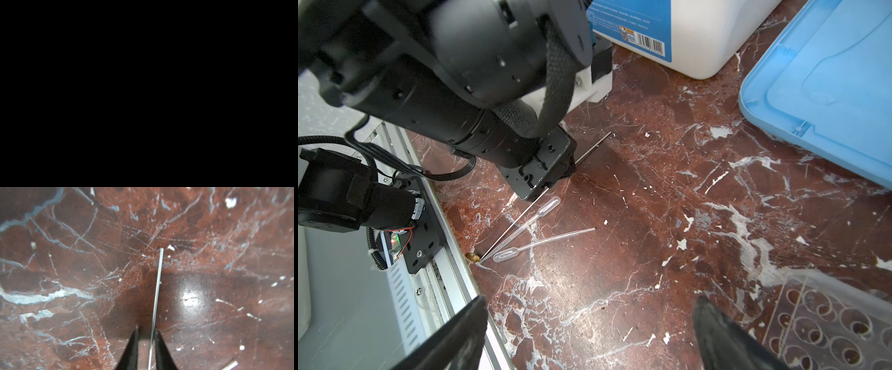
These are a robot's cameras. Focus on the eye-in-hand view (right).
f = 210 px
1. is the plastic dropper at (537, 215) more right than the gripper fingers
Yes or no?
No.
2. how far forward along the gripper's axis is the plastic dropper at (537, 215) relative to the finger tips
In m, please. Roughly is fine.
Approximately 0.17 m.
